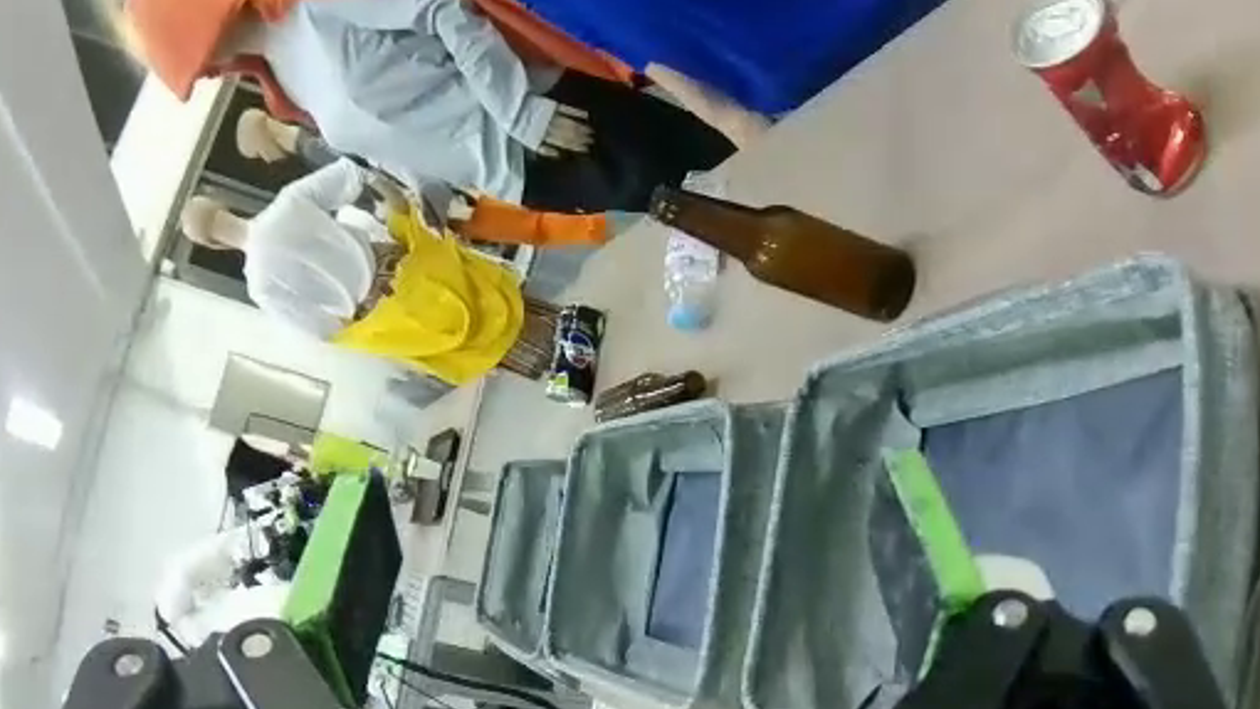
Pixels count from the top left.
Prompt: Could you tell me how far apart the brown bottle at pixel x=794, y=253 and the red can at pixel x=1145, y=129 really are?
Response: 24.4 cm

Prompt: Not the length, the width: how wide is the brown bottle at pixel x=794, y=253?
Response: 5.2 cm

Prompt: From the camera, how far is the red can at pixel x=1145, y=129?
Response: 38.3 cm

